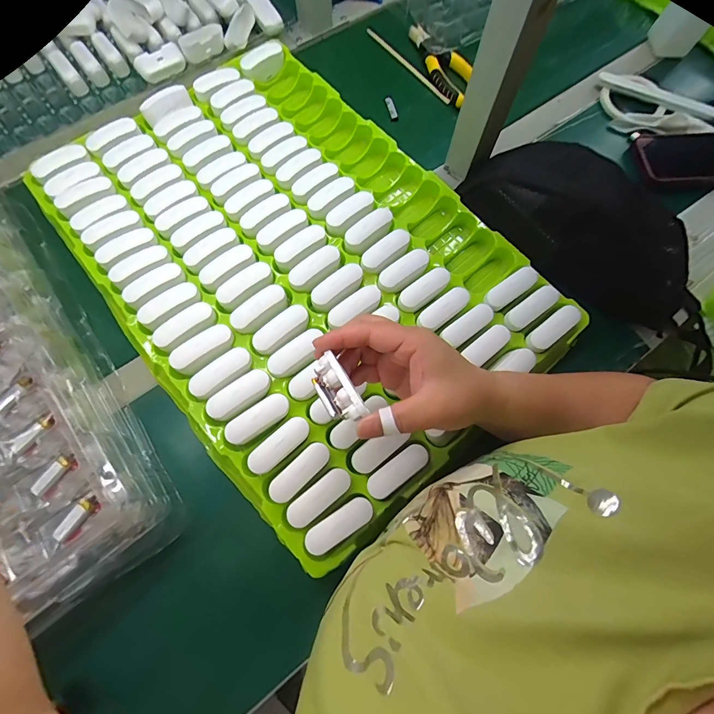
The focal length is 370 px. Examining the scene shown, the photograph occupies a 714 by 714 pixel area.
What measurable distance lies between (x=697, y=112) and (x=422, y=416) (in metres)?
0.55

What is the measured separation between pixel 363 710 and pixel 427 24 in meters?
0.76

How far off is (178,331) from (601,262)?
0.45 m

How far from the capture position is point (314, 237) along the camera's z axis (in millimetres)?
415

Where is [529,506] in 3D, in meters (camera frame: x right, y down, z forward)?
(0.107, 0.092, 0.227)

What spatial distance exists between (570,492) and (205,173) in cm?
49.2

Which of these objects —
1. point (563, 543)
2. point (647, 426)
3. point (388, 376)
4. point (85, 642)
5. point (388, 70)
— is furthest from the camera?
point (388, 70)

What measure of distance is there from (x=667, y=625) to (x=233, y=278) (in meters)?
0.41

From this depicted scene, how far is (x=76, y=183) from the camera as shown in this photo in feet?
1.39

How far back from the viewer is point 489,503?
0.801 ft

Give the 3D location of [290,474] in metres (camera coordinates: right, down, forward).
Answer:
(-0.061, 0.107, 0.337)

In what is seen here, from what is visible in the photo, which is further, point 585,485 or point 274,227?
point 274,227

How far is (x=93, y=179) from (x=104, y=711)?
0.54m

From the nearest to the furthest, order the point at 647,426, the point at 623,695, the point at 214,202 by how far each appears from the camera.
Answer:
the point at 623,695, the point at 647,426, the point at 214,202

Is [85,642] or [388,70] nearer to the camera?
[85,642]

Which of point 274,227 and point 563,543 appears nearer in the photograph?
point 563,543

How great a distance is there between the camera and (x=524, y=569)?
217 millimetres

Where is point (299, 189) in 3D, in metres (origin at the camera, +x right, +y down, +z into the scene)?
(-0.068, -0.199, 0.435)

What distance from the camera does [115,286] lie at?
0.40 meters

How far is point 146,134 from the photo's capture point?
45.9 cm

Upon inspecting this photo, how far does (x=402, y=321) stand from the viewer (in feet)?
1.31

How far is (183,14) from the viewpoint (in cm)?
50.5

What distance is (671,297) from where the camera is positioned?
402 mm
